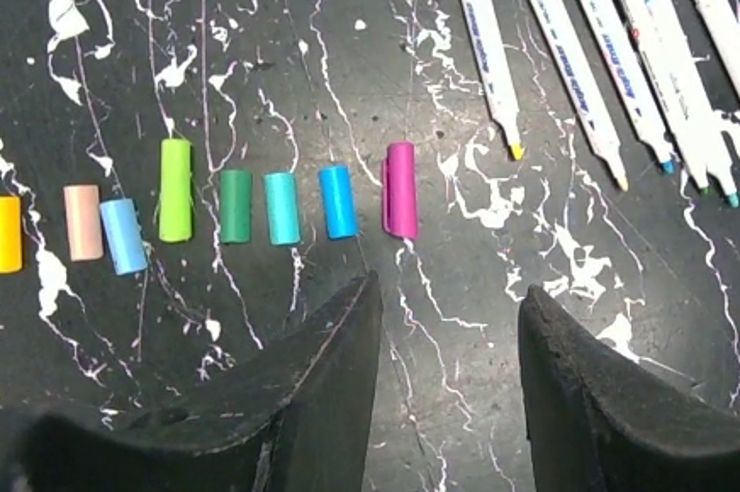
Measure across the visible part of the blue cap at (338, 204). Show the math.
Real size ≈ 3.0 cm
Edge pixels: (332, 167), (343, 236)
Apparent size = √((343 − 332)² + (236 − 167)²) = 70 px
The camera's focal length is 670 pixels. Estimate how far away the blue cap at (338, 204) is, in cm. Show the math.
Distance = focal length × real size ÷ apparent size = 670 × 3.0 ÷ 70 = 28.7 cm
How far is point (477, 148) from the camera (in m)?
0.303
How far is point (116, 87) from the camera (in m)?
0.278
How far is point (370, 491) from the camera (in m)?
0.296
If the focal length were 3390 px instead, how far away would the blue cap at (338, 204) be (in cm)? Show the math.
Distance = focal length × real size ÷ apparent size = 3390 × 3.0 ÷ 70 = 145.3 cm
